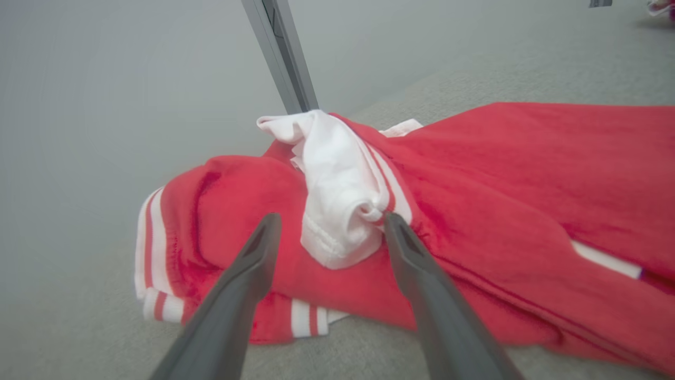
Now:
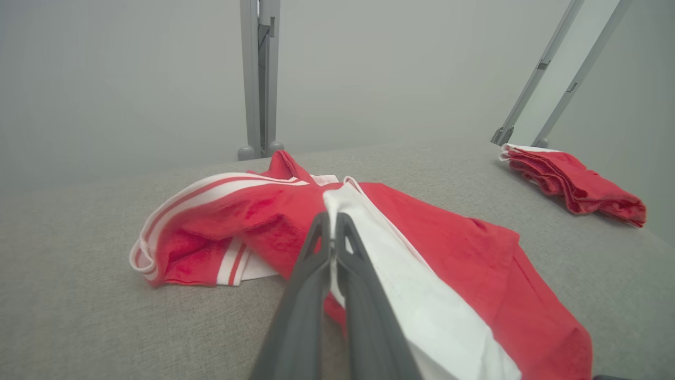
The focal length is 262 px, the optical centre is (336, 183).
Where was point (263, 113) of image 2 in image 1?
[302, 90]
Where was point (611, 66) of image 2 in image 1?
out of view
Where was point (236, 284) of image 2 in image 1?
[323, 331]
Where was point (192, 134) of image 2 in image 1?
[241, 139]
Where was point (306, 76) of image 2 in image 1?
[332, 26]
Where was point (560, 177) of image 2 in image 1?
out of view
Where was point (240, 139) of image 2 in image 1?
hidden
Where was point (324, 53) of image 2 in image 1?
out of view
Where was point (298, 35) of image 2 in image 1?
out of view
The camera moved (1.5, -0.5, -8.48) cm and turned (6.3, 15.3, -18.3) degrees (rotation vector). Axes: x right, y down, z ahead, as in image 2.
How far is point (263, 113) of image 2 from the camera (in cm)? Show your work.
In image 1: (302, 90)
Lens distortion: small
With the camera's turn undone = (302, 90) rotated by (-6.3, -15.3, 18.3) degrees = (258, 99)
Parallax in y = 99 - 113 = -14 px
Pixels from centre = 99 - 183 = -84 px
Depth = (focal length * move down - pixels from centre * move ahead) / parallax = (262 * (-0.5) - (-84) * (-8.48)) / (-14) = (-131 - 712.32) / (-14) = -843.32 / (-14) = 60.2 cm
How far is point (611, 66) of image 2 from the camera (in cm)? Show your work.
In image 1: out of view, so can't triangulate
Depth ~ 76.5 cm
